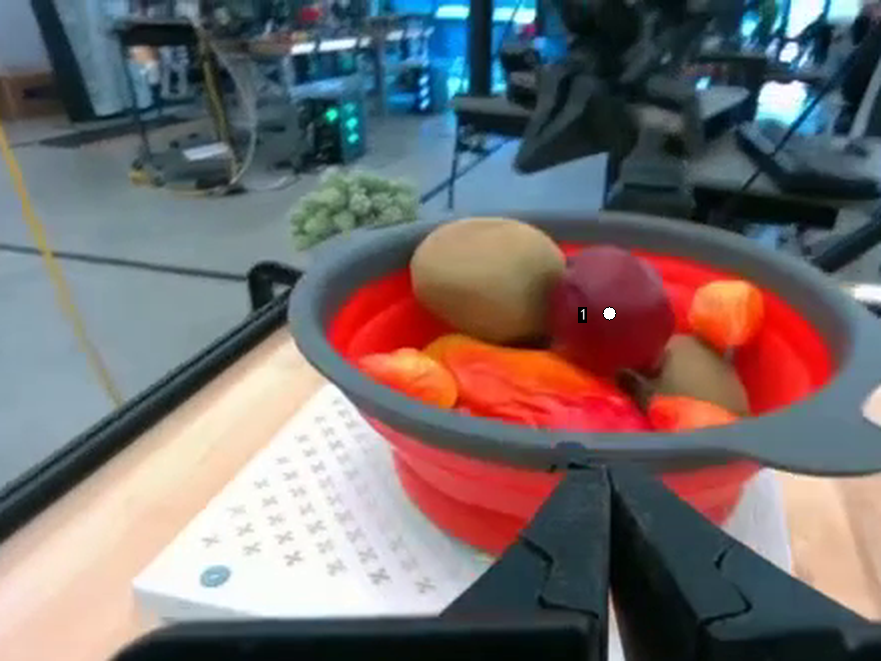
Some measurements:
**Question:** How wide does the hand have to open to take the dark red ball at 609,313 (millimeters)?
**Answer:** 47

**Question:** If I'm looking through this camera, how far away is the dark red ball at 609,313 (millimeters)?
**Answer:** 224

